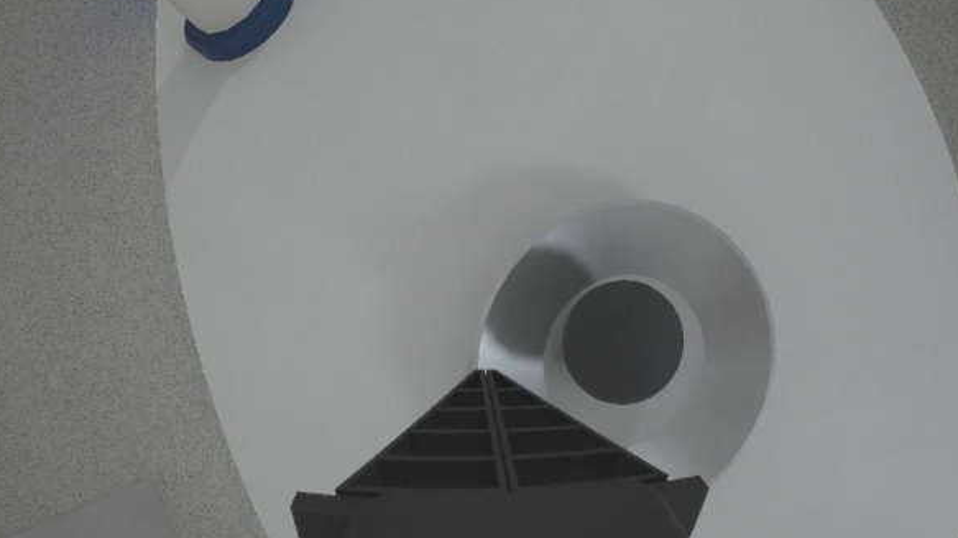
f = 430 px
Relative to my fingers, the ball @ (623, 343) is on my right.
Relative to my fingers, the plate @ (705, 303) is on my right.
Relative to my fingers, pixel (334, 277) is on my left.
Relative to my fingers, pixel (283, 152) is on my left.
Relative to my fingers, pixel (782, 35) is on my right.
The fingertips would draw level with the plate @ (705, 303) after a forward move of 6.6 cm.
